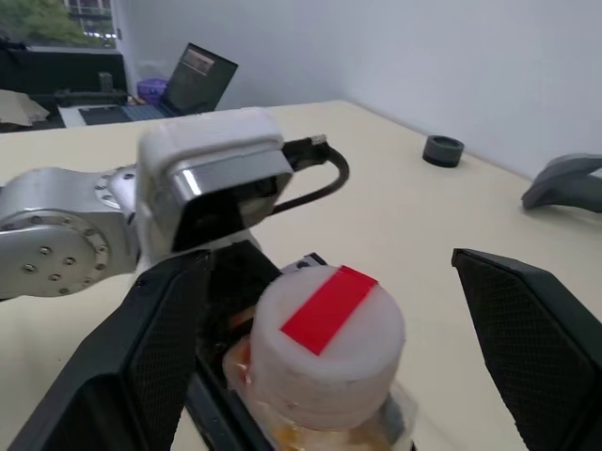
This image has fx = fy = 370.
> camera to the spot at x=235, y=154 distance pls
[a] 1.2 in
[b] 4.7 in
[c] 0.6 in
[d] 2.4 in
[b] 4.7 in
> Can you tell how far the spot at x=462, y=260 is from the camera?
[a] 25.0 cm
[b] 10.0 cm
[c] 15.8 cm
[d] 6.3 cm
[b] 10.0 cm
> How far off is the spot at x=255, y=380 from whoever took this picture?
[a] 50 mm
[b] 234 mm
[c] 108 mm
[c] 108 mm
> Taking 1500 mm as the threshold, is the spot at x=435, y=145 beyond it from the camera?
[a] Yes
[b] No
[b] No
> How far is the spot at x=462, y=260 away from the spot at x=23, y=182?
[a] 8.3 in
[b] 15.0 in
[a] 8.3 in
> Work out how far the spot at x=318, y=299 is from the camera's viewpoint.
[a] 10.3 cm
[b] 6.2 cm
[a] 10.3 cm
